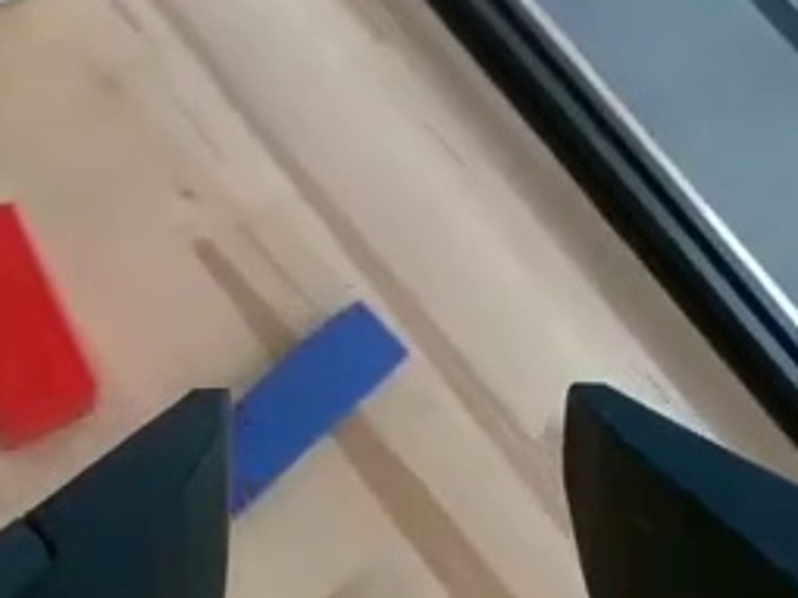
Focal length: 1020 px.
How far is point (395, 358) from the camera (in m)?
0.322
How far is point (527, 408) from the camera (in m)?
0.343
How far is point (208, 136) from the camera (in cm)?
34.9
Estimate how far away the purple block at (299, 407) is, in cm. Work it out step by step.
Physical size: about 2.6 cm
Edges: (266, 371), (326, 435)
Size in pixels = sqrt((326 - 266)^2 + (435 - 371)^2) = 88 px
Depth = focal length * physical size / size in pixels = 1020 * 2.6 / 88 = 30.1 cm
